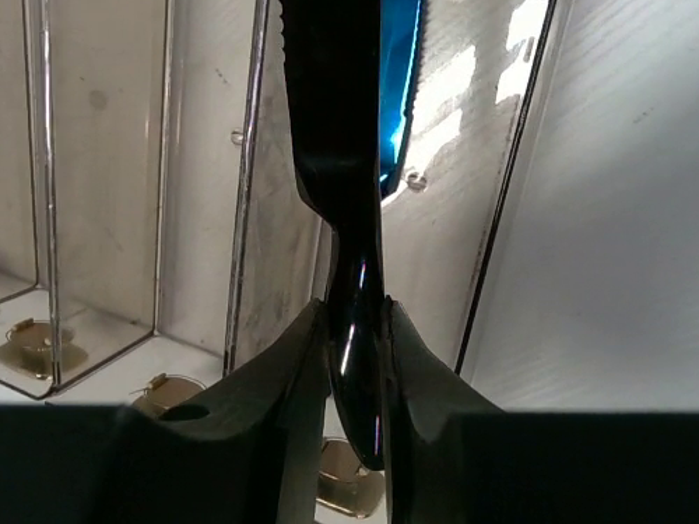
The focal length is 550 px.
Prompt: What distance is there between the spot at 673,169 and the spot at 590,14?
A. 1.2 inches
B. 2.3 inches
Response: B

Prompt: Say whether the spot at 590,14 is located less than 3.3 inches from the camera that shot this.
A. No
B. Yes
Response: A

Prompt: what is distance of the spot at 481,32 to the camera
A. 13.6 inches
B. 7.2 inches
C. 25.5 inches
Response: B

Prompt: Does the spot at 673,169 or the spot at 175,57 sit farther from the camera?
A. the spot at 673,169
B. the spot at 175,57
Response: B

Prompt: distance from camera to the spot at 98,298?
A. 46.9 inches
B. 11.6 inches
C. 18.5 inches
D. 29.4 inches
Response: B

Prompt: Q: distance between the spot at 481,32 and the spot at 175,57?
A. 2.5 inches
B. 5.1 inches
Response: B

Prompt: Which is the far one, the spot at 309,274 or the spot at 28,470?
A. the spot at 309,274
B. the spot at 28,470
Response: A

